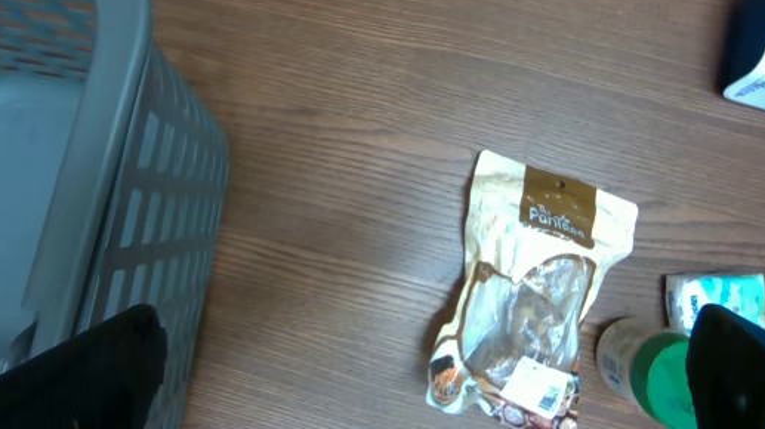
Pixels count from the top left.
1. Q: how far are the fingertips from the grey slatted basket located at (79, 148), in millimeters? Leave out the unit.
125
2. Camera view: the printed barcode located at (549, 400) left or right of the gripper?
right
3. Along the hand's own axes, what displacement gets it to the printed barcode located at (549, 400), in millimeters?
120 right, 270 down, 193 forward
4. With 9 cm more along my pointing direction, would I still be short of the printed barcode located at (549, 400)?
yes
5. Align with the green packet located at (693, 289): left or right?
right
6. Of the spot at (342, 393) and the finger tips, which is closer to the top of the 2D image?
the finger tips
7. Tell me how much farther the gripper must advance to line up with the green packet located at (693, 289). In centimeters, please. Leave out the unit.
25.1
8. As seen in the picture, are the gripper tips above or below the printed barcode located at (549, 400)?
above
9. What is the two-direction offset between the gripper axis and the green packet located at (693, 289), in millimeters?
250 right, 204 down
